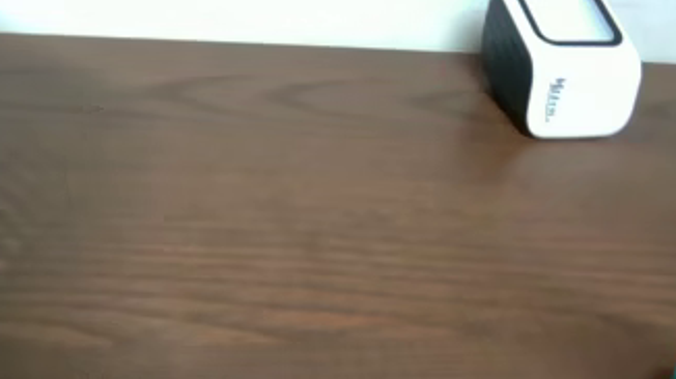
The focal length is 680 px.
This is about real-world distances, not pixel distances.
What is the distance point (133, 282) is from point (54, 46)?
294mm

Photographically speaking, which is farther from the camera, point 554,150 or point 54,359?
point 554,150

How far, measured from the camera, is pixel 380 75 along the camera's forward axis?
561mm

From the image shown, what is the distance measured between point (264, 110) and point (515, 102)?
183 millimetres

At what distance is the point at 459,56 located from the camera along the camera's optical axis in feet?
2.006

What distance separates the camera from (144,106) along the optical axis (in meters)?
0.476

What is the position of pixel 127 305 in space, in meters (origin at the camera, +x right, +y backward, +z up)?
(-0.099, -0.314, -0.055)

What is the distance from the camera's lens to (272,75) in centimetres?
53.9

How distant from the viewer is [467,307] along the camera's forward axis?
338 mm

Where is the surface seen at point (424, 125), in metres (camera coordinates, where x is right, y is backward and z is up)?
(0.063, -0.497, 0.046)

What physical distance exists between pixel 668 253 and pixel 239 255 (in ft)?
0.827

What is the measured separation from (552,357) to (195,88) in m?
0.323

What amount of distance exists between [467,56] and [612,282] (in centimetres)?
30.0

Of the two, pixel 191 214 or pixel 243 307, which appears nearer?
pixel 243 307

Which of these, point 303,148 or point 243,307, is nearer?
point 243,307

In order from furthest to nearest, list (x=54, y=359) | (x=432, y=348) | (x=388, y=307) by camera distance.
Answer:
(x=388, y=307), (x=432, y=348), (x=54, y=359)

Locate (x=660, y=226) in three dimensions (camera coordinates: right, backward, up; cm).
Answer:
(20.2, -42.0, -2.4)

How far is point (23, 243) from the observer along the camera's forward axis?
34.3 cm

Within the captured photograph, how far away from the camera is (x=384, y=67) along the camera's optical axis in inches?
22.58

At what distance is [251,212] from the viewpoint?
0.387m

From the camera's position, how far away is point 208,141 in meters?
0.445

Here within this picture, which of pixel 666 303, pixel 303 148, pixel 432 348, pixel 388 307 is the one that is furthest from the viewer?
pixel 303 148

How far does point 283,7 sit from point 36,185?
27.2 cm
